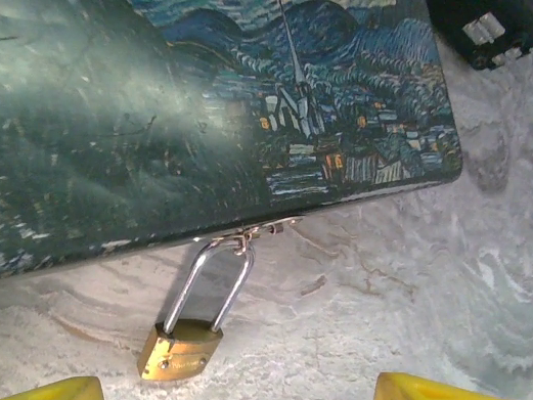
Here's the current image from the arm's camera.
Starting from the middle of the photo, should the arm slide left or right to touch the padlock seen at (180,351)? left
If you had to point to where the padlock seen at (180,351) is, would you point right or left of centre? left
